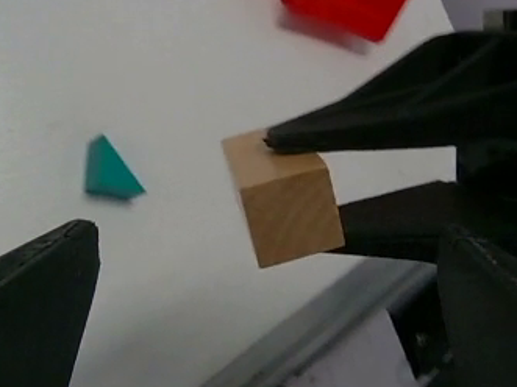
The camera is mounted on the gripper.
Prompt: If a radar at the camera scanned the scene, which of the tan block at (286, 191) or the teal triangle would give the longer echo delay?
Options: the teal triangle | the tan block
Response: the teal triangle

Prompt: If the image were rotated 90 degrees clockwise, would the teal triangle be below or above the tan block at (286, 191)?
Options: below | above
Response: above

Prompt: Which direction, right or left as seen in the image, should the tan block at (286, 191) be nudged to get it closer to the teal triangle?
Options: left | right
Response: left

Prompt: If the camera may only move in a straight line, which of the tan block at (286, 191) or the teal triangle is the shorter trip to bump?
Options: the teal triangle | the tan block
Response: the tan block

